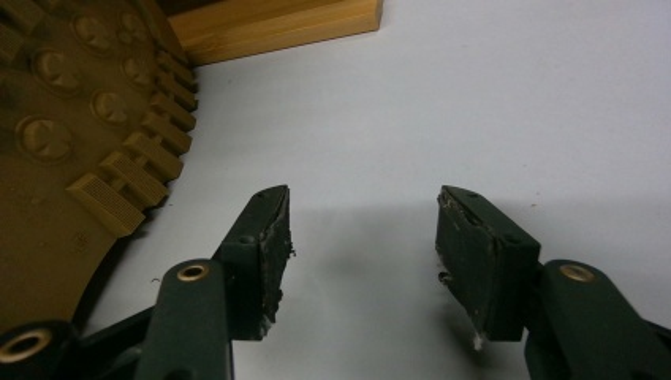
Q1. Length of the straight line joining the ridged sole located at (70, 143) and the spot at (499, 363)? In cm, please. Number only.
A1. 15.7

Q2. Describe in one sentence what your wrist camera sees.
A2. My two dark gripper fingers are held over a white surface, with a brown, ridged object that looks like a shoe or boot sole at the left and a piece of light wood at the top.

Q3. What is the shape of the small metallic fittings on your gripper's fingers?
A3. Round, like rings

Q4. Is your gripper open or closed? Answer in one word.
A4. Open

